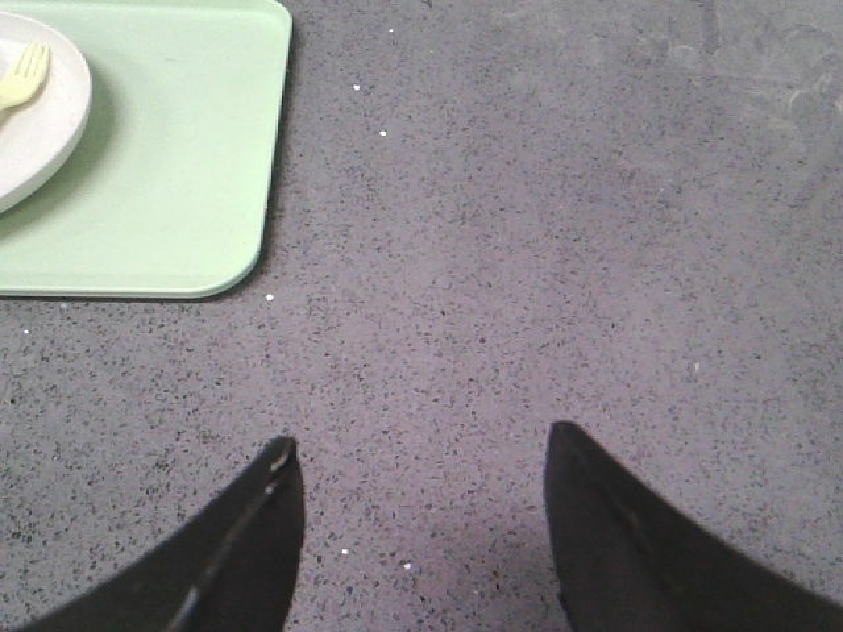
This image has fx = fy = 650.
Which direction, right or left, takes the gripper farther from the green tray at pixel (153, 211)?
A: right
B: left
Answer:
A
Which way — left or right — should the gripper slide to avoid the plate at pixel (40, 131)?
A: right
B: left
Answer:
A
